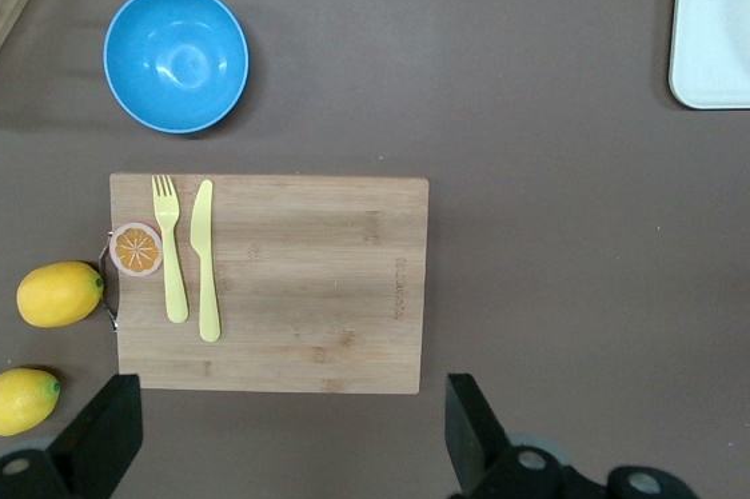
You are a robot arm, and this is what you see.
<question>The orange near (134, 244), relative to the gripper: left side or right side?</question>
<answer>left</answer>
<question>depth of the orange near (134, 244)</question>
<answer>53.8 cm</answer>
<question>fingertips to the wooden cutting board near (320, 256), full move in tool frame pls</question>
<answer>0.3 cm to the right, 4.1 cm down, 37.7 cm forward</answer>
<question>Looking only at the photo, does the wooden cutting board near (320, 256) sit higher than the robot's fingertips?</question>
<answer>yep</answer>
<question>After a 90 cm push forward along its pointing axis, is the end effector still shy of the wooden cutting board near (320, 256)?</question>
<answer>nope</answer>
